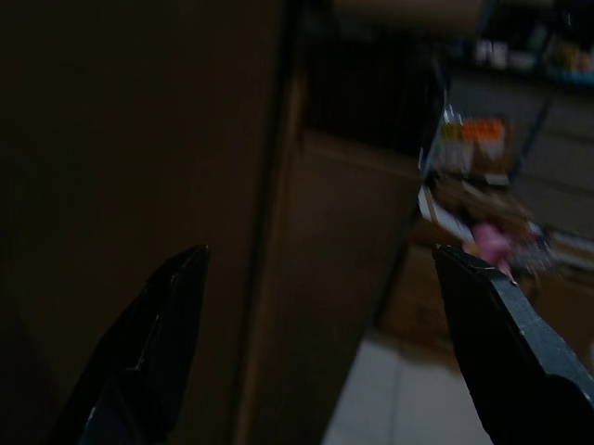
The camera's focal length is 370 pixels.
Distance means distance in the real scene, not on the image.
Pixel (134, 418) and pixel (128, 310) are 2 cm apart.
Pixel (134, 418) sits 7 cm from the camera.
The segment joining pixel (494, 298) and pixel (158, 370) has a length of 7 cm.
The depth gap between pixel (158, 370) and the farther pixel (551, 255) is 95 cm.
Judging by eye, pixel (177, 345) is 8 cm from the camera.
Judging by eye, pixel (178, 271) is 9 cm from the camera.
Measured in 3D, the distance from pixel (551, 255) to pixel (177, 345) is 118 cm.
